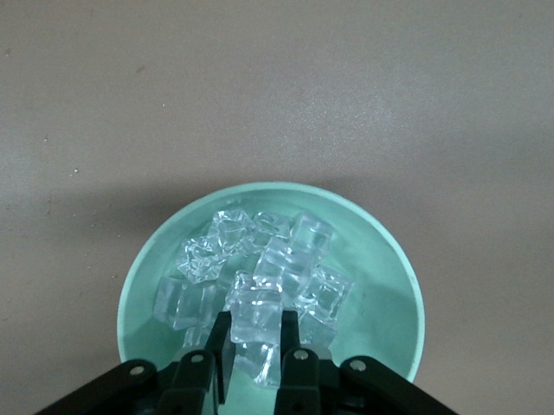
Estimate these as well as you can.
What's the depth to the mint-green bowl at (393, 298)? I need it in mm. 158 mm
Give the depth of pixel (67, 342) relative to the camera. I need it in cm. 20.1 cm
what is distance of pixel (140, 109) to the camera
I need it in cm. 18.3 cm
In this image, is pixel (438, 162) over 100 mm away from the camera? Yes
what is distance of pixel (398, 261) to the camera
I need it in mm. 144 mm
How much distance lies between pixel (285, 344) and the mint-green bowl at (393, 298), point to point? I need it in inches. 2.4 in
